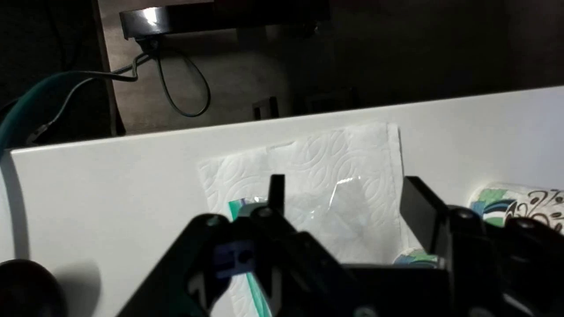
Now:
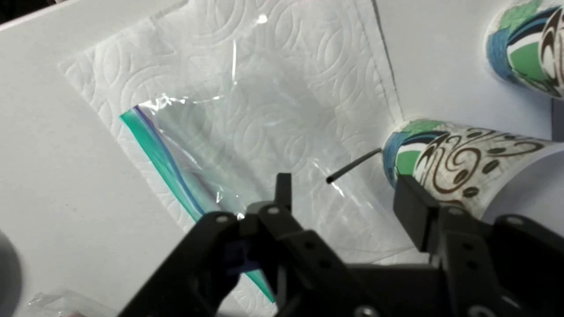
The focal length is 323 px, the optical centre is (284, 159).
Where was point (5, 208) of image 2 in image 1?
[112, 252]
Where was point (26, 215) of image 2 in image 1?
[125, 261]
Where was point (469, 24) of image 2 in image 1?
[459, 192]
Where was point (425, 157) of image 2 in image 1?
hidden
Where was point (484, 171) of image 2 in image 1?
hidden
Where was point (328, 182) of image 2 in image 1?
hidden
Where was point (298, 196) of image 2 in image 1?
hidden
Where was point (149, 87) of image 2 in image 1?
[248, 188]
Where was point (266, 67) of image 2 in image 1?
[327, 192]
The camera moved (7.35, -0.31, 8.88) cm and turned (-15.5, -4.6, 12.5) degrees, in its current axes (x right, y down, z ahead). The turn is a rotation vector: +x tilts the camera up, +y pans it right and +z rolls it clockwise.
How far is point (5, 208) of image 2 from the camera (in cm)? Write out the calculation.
Match in image 1: (112, 252)
Lens distortion: small
With the camera's turn undone = (112, 252) rotated by (15.5, 4.6, -12.5) degrees = (164, 190)
Disparity in x = 164 - 5 = 159 px
Pixels from centre = 164 - 284 = -120 px
Depth = (focal length * move right - pixels from centre * move ahead) / disparity = (323 * 7.35 - (-120) * 8.88) / 159 = (2374.05 - (-1065.6)) / 159 = 3439.65 / 159 = 21.6 cm
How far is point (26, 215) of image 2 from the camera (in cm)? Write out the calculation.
Match in image 1: (125, 261)
Lens distortion: small
With the camera's turn undone = (125, 261) rotated by (15.5, 4.6, -12.5) degrees = (178, 195)
Disparity in x = 178 - 26 = 152 px
Pixels from centre = 178 - 284 = -106 px
Depth = (focal length * move right - pixels from centre * move ahead) / disparity = (323 * 7.35 - (-106) * 8.88) / 152 = (2374.05 - (-941.28)) / 152 = 3315.33 / 152 = 21.8 cm
